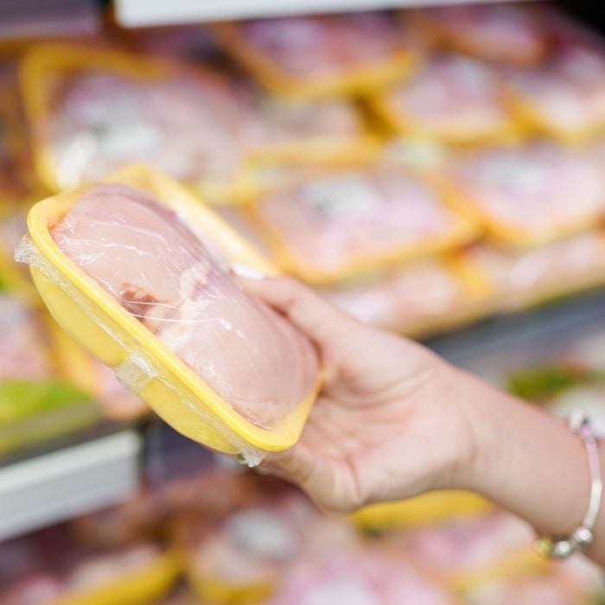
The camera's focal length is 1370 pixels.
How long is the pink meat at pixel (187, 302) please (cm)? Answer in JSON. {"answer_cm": 14.4}
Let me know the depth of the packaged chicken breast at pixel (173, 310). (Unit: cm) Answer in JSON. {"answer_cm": 65.0}
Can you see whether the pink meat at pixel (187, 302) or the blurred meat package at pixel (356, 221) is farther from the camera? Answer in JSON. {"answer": "blurred meat package"}
